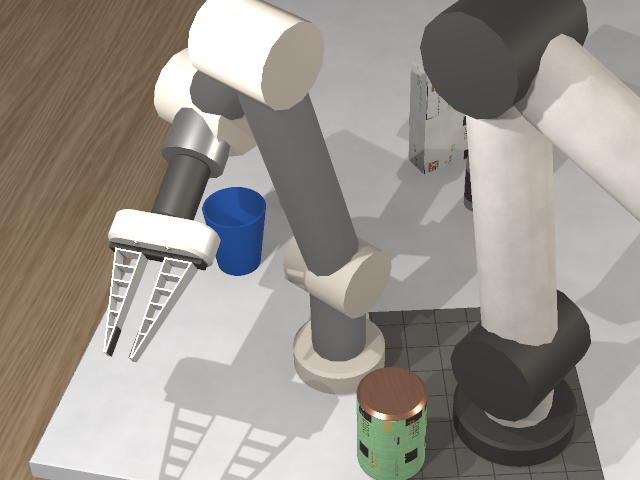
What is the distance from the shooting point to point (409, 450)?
1.314 meters

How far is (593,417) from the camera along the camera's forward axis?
1.409m

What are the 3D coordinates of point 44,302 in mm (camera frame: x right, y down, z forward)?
(-615, 139, 2787)

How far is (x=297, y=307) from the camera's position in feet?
5.097

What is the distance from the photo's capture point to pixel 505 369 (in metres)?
1.274

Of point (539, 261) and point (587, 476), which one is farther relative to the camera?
point (587, 476)

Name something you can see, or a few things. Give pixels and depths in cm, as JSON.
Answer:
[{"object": "can", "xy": [391, 423], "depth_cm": 127.8}]

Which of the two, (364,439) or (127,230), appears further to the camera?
(364,439)

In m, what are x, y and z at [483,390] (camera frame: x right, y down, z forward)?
(0.172, 0.159, 1.318)

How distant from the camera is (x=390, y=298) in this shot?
1561 mm

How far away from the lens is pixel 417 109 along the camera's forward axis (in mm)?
1692

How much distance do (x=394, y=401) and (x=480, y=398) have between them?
102 millimetres

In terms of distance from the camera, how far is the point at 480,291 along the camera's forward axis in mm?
1274

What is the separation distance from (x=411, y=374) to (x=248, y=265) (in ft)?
1.143

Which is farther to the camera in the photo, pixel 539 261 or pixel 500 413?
pixel 500 413

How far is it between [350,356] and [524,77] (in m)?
0.483

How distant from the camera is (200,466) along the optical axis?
137.2cm

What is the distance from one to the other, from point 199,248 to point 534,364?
0.369 metres
